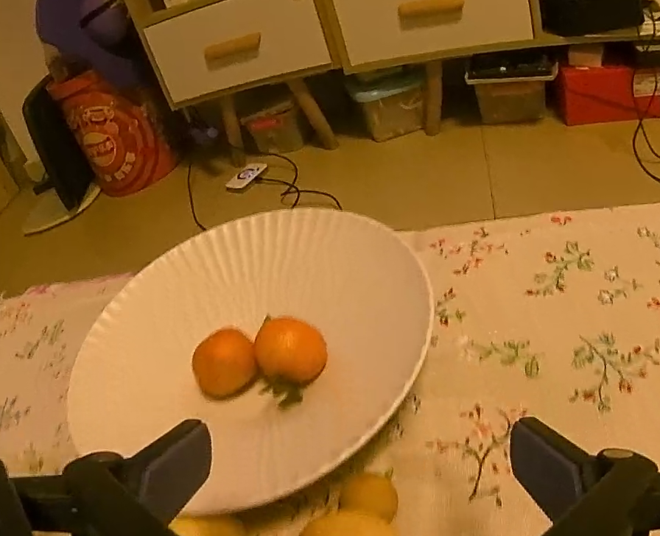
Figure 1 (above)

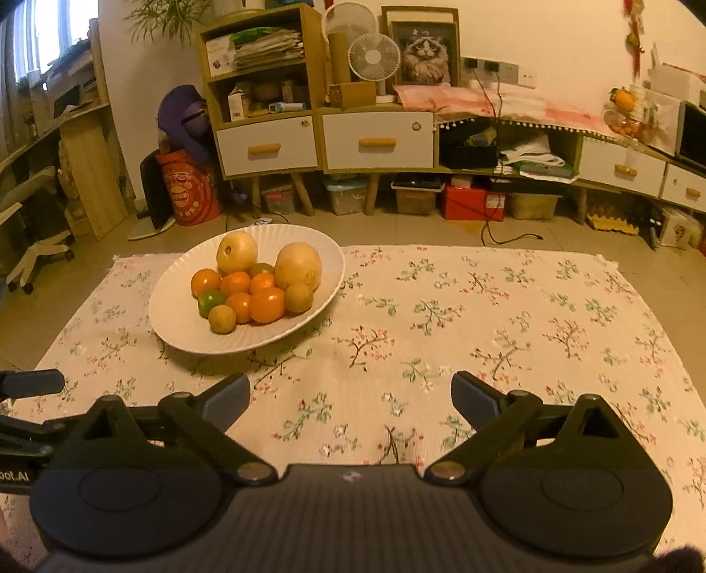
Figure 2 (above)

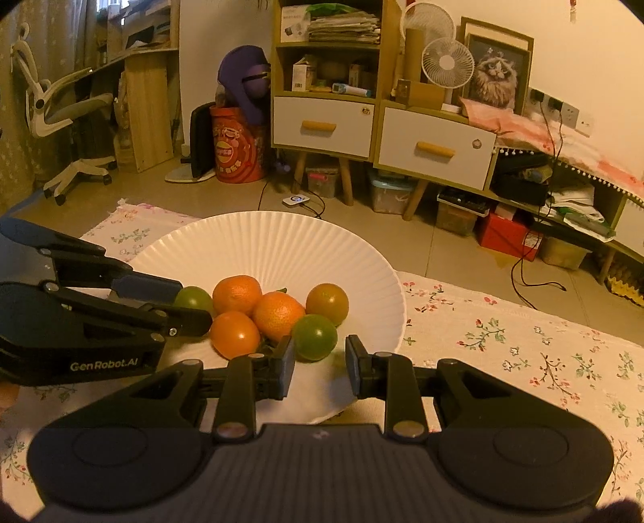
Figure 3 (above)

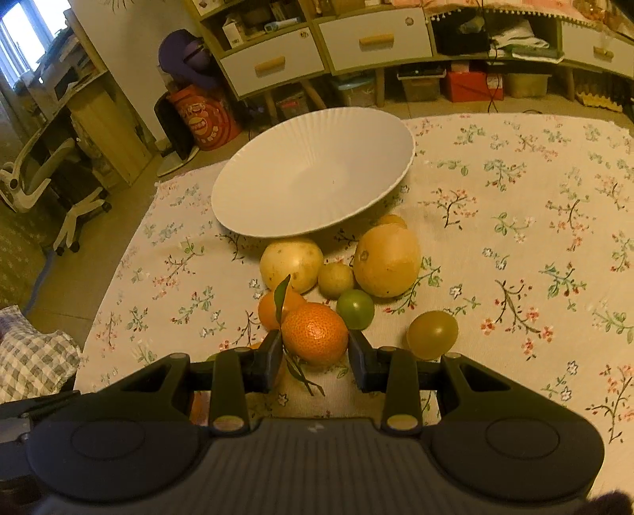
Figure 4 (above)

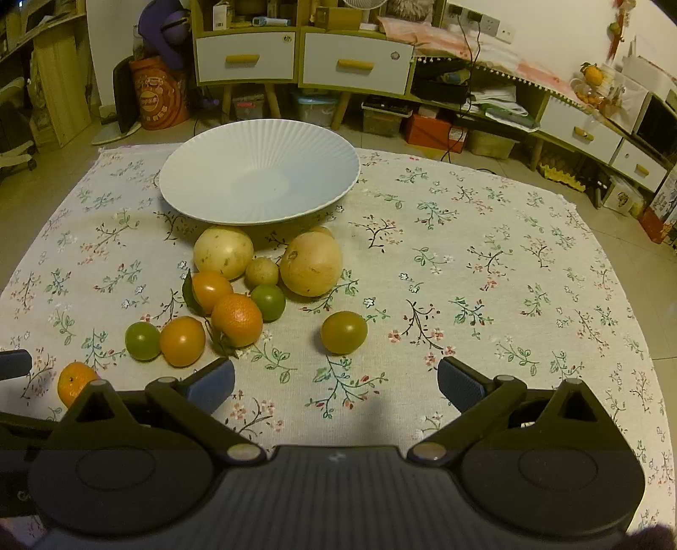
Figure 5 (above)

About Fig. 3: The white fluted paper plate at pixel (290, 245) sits 26.7 cm from the camera.
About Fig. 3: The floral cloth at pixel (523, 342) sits 21.2 cm from the camera.
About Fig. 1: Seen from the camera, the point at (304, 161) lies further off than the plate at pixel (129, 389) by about 89.2 cm.
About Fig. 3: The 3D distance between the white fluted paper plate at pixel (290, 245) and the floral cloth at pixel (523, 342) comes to 22.8 cm.
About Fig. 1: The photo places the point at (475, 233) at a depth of 35.5 cm.
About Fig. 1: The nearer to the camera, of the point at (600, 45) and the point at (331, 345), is the point at (331, 345).
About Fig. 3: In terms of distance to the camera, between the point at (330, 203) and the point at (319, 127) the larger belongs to the point at (330, 203).
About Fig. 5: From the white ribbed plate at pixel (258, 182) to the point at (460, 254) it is 23.0 cm.
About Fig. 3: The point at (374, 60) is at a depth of 83.5 cm.
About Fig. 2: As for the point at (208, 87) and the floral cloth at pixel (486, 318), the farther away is the point at (208, 87).
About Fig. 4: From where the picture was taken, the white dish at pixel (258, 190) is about 31.0 cm away.
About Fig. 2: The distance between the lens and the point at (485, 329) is 28.8 cm.
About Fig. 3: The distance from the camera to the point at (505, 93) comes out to 79.9 cm.
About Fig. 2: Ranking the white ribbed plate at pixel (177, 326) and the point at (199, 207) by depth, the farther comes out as the point at (199, 207).
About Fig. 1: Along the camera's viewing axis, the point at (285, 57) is 103.7 cm out.
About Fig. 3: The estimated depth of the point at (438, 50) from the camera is 73.2 cm.
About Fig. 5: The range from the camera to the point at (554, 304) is 26.7 cm.
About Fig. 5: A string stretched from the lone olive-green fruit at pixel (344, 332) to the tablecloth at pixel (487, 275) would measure 16.2 cm.
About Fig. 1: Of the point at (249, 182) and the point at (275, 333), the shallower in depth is the point at (275, 333).
